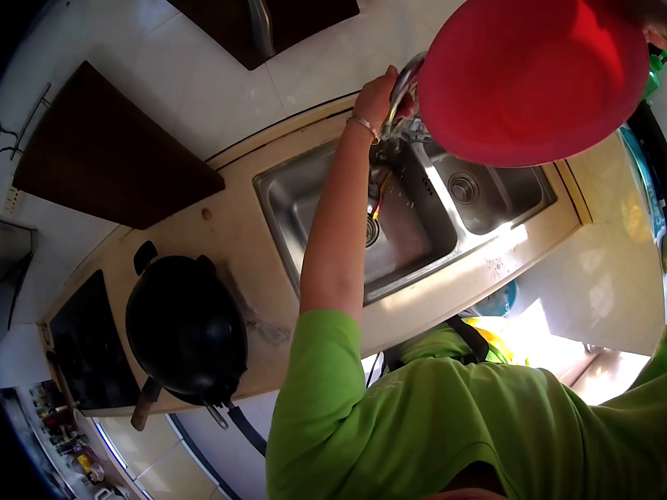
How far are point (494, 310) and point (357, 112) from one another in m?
1.03

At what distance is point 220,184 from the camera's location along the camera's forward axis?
547mm

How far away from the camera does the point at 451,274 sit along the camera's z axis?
1.608ft

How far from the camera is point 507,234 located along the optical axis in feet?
1.64

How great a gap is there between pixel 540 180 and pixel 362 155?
554 mm

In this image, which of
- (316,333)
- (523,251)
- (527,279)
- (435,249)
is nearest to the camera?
(316,333)

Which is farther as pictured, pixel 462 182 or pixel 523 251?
pixel 462 182

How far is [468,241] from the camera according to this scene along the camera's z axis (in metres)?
0.53

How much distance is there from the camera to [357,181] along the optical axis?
31.3 cm

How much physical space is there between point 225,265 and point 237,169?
0.739 feet

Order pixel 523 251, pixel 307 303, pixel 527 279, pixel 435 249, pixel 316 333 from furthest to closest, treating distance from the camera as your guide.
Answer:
pixel 527 279 → pixel 435 249 → pixel 523 251 → pixel 307 303 → pixel 316 333

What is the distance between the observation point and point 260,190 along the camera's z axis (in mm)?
581

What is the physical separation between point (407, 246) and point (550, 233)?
0.41m

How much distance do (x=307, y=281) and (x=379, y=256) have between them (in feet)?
1.59

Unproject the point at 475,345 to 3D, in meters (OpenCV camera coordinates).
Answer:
(0.232, 0.163, 0.360)

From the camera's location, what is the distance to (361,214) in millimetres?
316

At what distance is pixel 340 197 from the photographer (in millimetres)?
301

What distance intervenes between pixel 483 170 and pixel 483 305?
0.60m

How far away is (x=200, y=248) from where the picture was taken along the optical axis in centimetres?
55.9

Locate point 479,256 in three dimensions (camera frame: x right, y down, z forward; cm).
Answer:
(31.4, 1.6, 49.2)

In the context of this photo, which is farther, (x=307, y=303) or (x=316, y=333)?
(x=307, y=303)

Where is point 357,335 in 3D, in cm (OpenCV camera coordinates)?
(2.2, 8.4, 24.3)

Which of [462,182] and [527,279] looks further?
[527,279]
